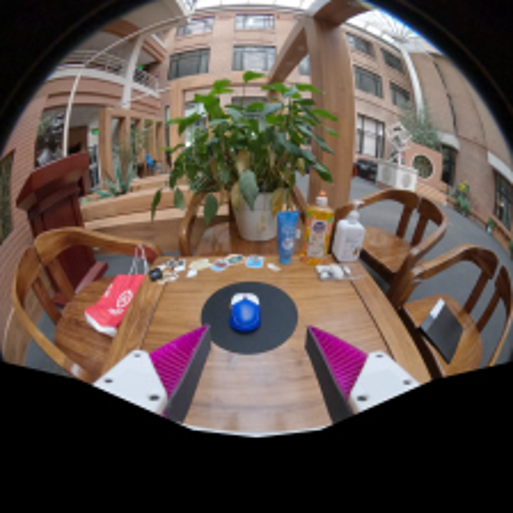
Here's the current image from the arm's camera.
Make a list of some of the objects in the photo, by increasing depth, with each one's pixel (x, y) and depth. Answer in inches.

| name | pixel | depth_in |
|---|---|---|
| blue computer mouse | [243, 317] | 14.8 |
| round black mat | [280, 319] | 16.3 |
| red paper bag | [106, 314] | 20.7 |
| orange liquid bottle | [319, 218] | 20.7 |
| blue tube | [287, 221] | 21.4 |
| white pump bottle | [349, 237] | 22.0 |
| small sticker | [202, 264] | 23.3 |
| small sticker | [221, 264] | 23.4 |
| small sticker | [253, 262] | 23.9 |
| small sticker | [234, 259] | 24.3 |
| potted green plant | [255, 152] | 35.7 |
| wooden chair | [388, 253] | 38.8 |
| wooden chair | [221, 237] | 44.8 |

